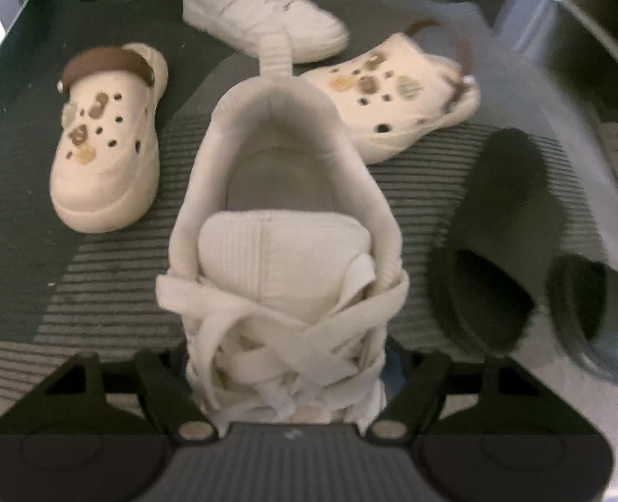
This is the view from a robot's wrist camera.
Tell me the distance between the camera and the striped mat at [119, 318].
A) 23.8 centimetres
B) 47.7 centimetres
A
What distance separates the surface at [575, 251] from the camera?
A) 31.8 centimetres
B) 51.5 centimetres
A
The surface at [355, 104] is less than 20 centimetres from camera, true?
A) Yes
B) No
B
Can you tell how far the surface at [432, 90] is from the camera?
A) 28.2 centimetres
B) 45.9 centimetres
A
In this photo, does the surface at [203, 117] lie less than 60 centimetres from the point the shot was taken from?
A) No
B) Yes
B
Which is farther out, the surface at [165, 260] or the surface at [494, 498]?
A) the surface at [165, 260]
B) the surface at [494, 498]
A
I need to know if the surface at [114, 238] is closer than 60 centimetres to the camera.
A) No
B) Yes
B
Judging from the image, how far is the striped mat at [119, 318] from the surface at [203, 117]?
A) 22.3 centimetres
B) 46.3 centimetres
A
